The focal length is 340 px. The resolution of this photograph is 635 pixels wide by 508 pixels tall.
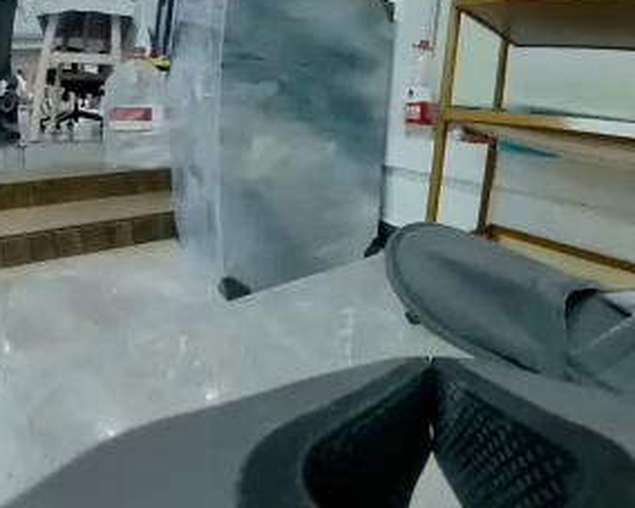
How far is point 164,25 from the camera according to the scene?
14.851 feet

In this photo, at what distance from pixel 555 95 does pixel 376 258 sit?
0.746 metres

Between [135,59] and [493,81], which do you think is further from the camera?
[135,59]

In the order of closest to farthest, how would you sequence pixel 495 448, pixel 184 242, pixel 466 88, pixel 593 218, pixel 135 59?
pixel 495 448 < pixel 593 218 < pixel 466 88 < pixel 184 242 < pixel 135 59

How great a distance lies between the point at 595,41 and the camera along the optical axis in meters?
0.432

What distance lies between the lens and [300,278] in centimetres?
97.7

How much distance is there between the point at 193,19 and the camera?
0.796 meters

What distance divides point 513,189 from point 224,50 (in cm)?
74.5

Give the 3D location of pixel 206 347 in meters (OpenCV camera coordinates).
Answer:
(-0.223, 0.188, 0.699)

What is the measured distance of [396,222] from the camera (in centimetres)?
108.9

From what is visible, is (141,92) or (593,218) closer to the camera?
(593,218)

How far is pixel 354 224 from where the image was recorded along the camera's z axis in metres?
1.028

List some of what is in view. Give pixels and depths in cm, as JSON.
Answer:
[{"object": "slipper", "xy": [490, 298], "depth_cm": 20.0}, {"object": "grey marbled block", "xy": [276, 117], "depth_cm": 77.0}]

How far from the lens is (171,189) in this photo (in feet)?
4.983

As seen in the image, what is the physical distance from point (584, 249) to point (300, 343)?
663 mm

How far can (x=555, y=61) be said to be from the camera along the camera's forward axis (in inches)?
25.61

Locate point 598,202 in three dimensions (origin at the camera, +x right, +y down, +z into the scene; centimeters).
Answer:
(59.8, -9.0, 55.3)

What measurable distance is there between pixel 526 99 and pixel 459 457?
98.3cm
